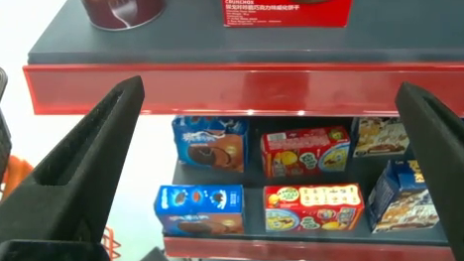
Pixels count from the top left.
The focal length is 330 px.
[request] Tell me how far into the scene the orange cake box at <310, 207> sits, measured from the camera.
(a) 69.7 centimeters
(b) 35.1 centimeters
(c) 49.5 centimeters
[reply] c
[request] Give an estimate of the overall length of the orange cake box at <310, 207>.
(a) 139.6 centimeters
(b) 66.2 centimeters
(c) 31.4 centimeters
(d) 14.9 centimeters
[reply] d
